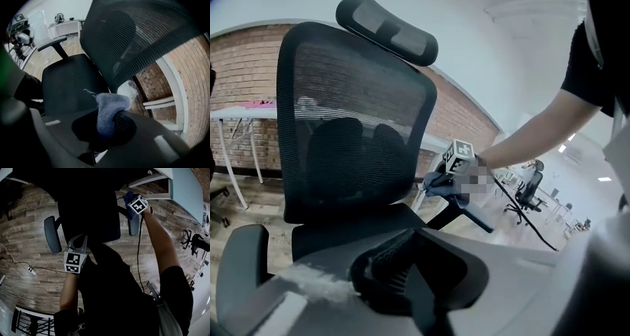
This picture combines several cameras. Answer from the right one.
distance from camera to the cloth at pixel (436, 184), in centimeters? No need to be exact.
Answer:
44cm
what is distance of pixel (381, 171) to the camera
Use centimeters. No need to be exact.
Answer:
36cm
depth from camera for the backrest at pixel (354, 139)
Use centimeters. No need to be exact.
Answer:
27cm
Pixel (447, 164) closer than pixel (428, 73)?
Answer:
yes
